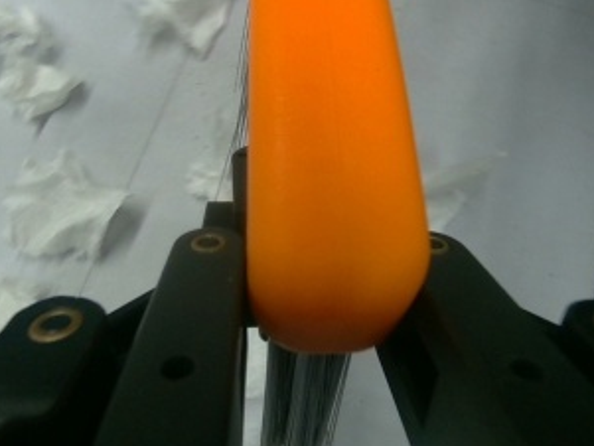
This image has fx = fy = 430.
Let me know the depth of point (409, 371). Measure in cm. Round it. Digits only. 7
Along the viewing direction, how far away is point (154, 68), in cm? Round it. Digits only. 20
Tell me how far it is between point (521, 265) and point (174, 103). Measure in cm. Round it. Digits only. 17
